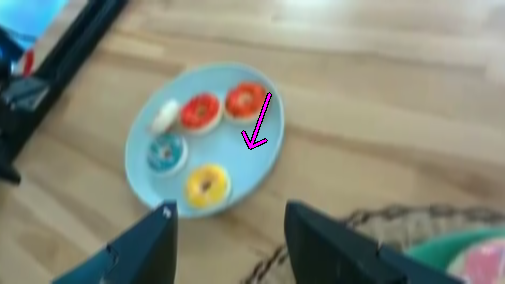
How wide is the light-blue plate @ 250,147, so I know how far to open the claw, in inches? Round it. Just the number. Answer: 7
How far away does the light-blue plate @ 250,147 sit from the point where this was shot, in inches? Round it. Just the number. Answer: 14
